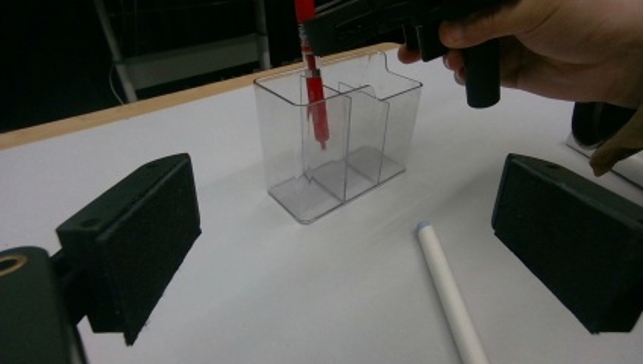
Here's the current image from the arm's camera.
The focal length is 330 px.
In the depth comparison of the spot at pixel (x=372, y=160) and the red pen at (x=317, y=114), the closer one is the red pen at (x=317, y=114).
Looking through the camera, the holder at (x=357, y=143) is about 0.254 m away.
In the real scene, the holder at (x=357, y=143) and the red pen at (x=317, y=114) are separated by 0.052 m, point to point.
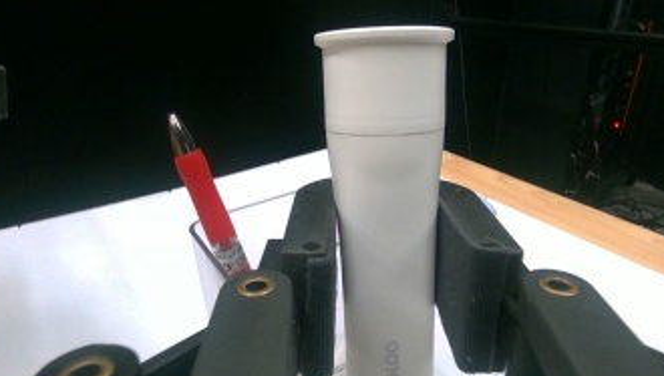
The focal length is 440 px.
In the depth comparison of the spot at pixel (x=660, y=97) and the glue stick at (x=385, y=198), the closer one is the glue stick at (x=385, y=198).
Looking through the camera, the red pen at (x=202, y=198) is about 0.177 m away.
In the real scene, the glue stick at (x=385, y=198) and the red pen at (x=202, y=198) are separated by 0.119 m, point to point.
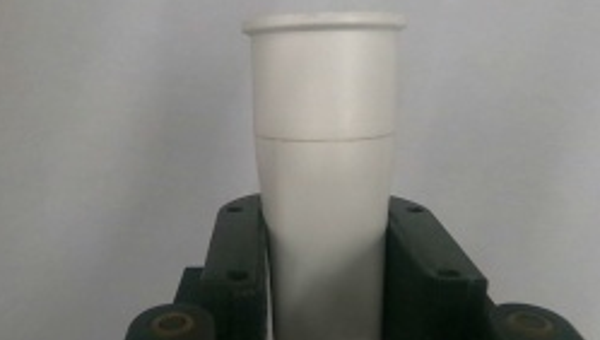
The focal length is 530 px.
In the depth comparison of the white glue stick at (x=326, y=230) and the spot at pixel (x=572, y=259), the closer one is the white glue stick at (x=326, y=230).
Looking through the camera, the spot at pixel (x=181, y=51) is about 0.131 m away.
In the real scene, the spot at pixel (x=119, y=321) and the white glue stick at (x=326, y=230) are separated by 0.075 m, point to point.
